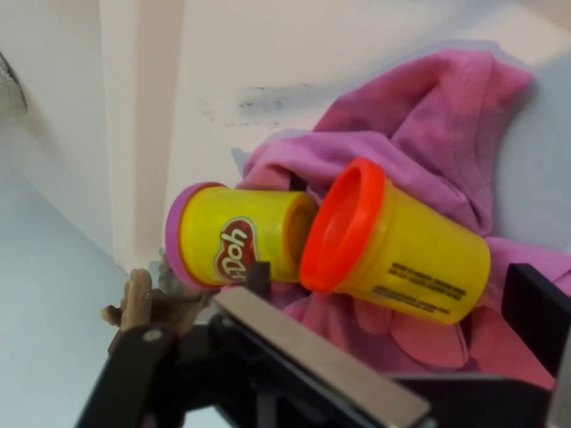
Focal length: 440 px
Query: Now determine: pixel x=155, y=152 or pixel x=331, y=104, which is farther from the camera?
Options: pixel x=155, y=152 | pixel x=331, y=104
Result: pixel x=155, y=152
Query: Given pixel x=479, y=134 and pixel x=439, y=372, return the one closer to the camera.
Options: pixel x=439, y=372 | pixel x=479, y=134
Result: pixel x=479, y=134
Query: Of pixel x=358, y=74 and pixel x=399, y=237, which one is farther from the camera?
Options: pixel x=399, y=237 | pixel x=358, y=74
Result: pixel x=358, y=74
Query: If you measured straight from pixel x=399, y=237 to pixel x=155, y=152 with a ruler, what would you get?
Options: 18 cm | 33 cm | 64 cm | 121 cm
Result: 18 cm
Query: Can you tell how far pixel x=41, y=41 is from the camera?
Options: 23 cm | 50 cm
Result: 50 cm
